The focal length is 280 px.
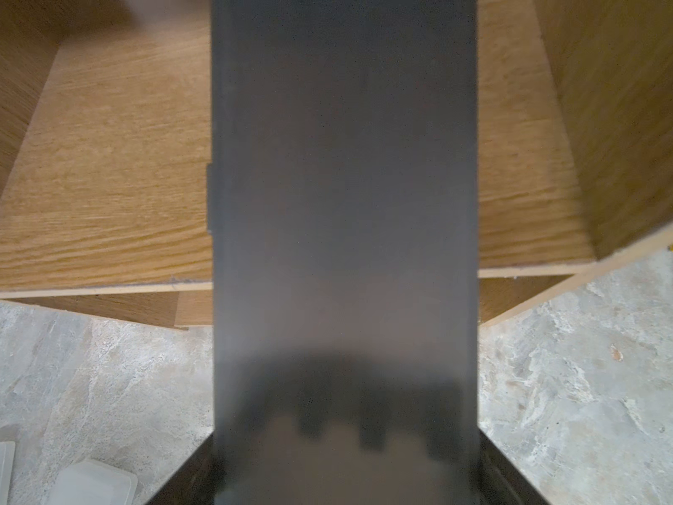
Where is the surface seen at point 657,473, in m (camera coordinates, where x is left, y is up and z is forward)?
(-0.241, -0.154, 0.195)

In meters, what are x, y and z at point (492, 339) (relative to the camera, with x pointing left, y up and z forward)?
(-0.143, -0.074, 0.248)

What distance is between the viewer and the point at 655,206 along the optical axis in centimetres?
7.2

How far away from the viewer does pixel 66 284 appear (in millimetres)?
155

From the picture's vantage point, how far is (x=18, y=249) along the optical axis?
169 millimetres

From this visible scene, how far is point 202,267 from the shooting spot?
140mm

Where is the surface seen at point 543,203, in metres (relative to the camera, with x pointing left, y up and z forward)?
(-0.078, 0.017, 0.104)

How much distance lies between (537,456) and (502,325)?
98 mm

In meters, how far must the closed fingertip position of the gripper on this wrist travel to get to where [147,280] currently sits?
0.119

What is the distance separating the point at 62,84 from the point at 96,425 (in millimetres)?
319

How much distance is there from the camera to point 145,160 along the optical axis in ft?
0.551

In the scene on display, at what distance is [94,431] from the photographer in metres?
0.318

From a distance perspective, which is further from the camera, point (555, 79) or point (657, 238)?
point (555, 79)

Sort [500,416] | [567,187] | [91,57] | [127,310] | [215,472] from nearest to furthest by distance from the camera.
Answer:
[215,472] < [567,187] < [91,57] < [500,416] < [127,310]

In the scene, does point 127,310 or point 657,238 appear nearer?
point 657,238

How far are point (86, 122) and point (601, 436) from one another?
1.388 ft

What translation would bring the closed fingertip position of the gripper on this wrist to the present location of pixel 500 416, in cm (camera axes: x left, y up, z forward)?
(-13.5, -7.7, 13.6)

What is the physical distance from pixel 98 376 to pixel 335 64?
42.2 cm

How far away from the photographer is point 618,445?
20.5 centimetres

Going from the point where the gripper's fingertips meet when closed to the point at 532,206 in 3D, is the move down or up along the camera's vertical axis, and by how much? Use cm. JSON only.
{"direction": "up", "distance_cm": 7.0}

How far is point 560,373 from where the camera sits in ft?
0.751

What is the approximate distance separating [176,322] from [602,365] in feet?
1.325

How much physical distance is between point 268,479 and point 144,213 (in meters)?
0.145

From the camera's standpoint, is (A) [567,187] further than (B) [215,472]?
Yes

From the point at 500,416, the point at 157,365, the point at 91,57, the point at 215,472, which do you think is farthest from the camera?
the point at 157,365

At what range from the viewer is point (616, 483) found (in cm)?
19.9

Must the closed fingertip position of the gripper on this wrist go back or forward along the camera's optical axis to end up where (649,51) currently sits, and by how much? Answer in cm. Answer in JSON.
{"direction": "back", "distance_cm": 2.0}
